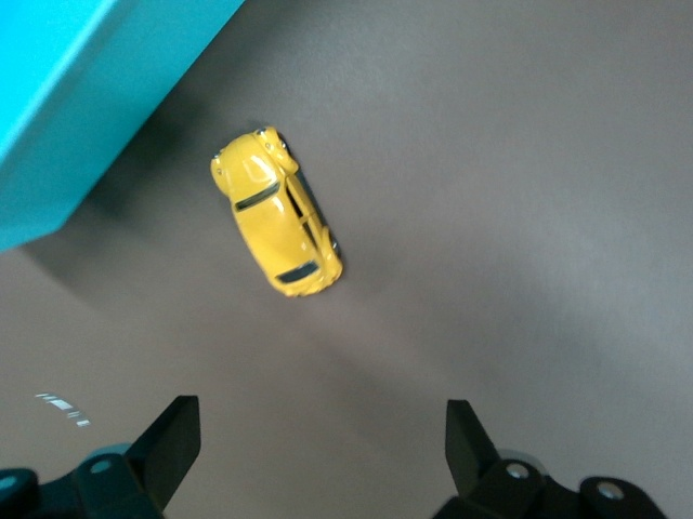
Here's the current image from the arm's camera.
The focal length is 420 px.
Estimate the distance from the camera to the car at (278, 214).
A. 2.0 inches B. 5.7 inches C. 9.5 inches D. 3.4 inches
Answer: C
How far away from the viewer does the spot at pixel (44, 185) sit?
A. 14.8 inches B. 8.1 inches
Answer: B
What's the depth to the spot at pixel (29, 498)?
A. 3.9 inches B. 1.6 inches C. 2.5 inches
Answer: A
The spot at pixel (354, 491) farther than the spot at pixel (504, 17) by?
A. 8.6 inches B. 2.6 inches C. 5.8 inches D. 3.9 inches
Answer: D
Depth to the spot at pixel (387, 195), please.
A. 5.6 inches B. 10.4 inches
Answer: B
